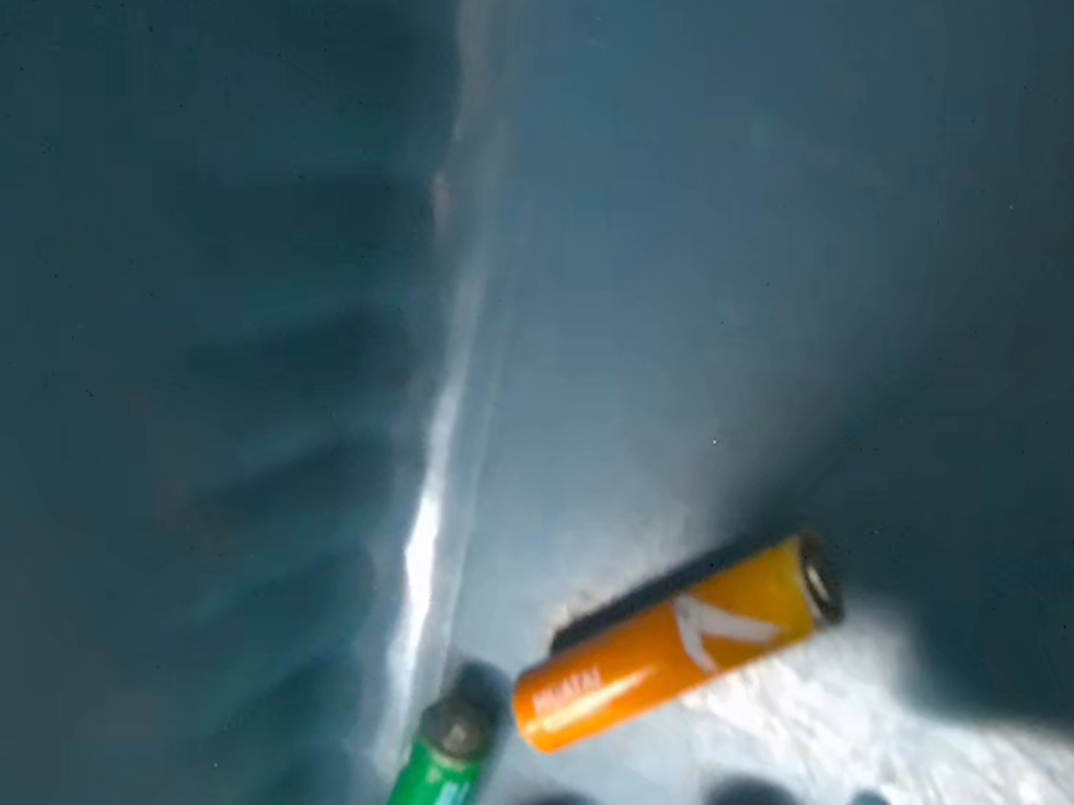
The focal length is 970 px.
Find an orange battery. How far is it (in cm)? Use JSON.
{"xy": [759, 601], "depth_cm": 10.7}
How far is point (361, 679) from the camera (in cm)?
13.4
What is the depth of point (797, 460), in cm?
11.0
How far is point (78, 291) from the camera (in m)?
0.08
